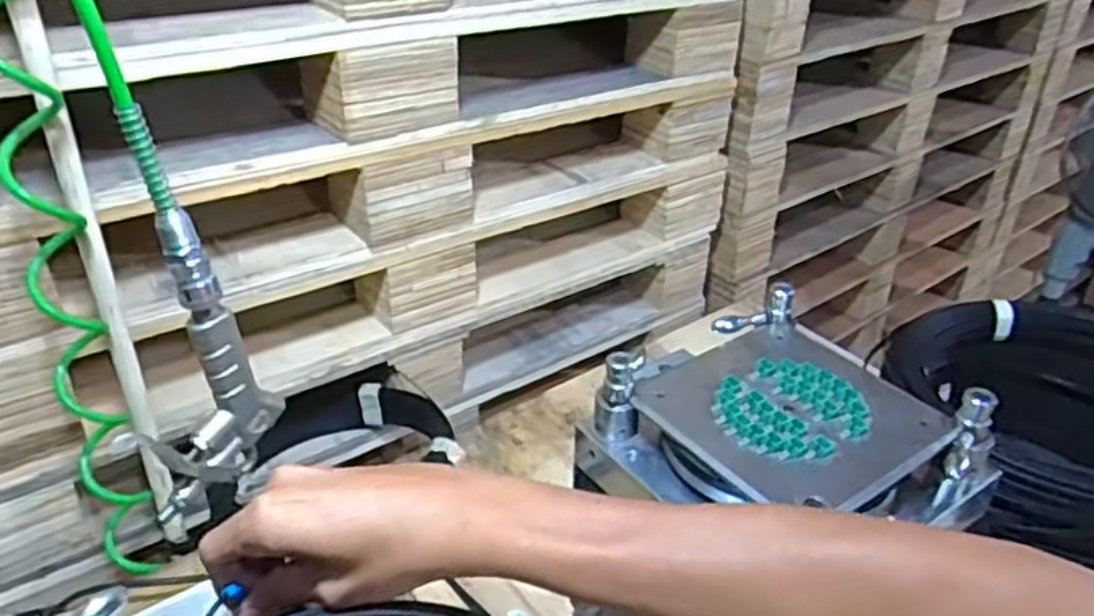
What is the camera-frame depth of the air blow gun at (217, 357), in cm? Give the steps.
Edge pixels: (190, 218), (166, 466)
True size across the line of sight ≈ 14.3 cm
Size in pixels = √((190 − 166)² + (466 − 218)²) = 249 px
Focal length ≈ 810 px
Distance = focal length × true size / size in pixels = 810 × 14.3 / 249 = 46.5 cm
